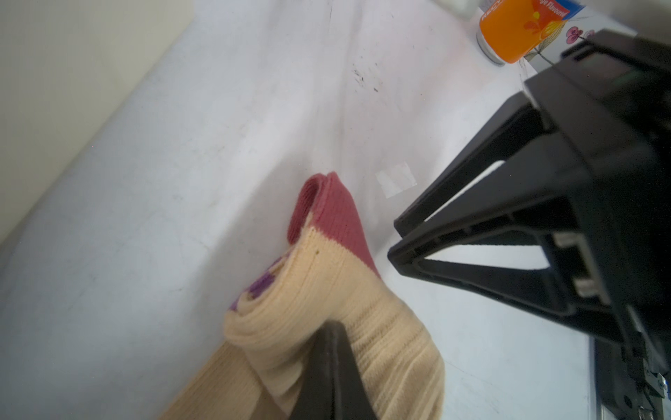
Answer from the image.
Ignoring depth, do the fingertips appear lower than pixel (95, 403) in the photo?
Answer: no
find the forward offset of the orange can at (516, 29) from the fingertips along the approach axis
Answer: 23.5 centimetres
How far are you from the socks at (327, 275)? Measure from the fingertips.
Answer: 2.9 centimetres
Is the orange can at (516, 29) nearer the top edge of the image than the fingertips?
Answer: yes
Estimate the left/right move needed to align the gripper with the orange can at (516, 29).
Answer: 19.8 centimetres right
